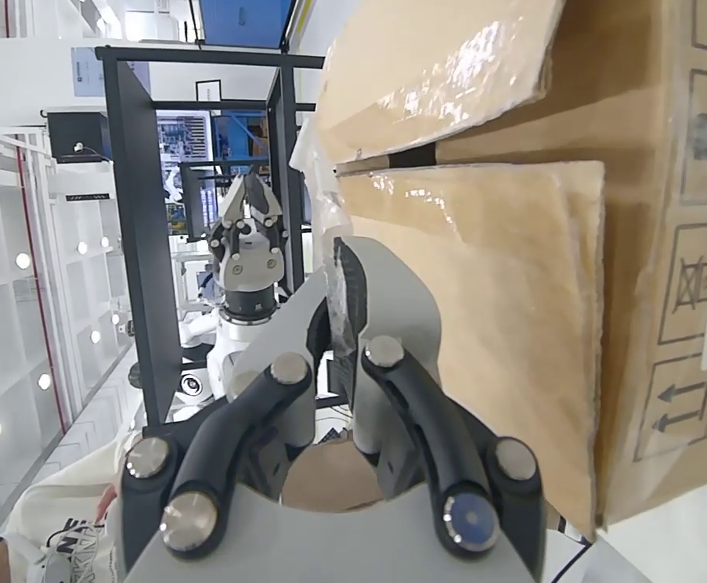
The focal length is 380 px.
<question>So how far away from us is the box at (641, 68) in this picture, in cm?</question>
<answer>approx. 8.5 centimeters</answer>
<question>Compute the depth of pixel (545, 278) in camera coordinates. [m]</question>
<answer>approx. 0.116 meters</answer>
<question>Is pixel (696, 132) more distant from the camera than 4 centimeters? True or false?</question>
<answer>true</answer>
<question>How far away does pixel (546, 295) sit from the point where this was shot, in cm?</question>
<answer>approx. 11.7 centimeters</answer>
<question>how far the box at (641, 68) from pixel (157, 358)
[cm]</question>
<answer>approx. 86.7 centimeters</answer>
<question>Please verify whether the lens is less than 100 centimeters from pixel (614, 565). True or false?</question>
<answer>true</answer>
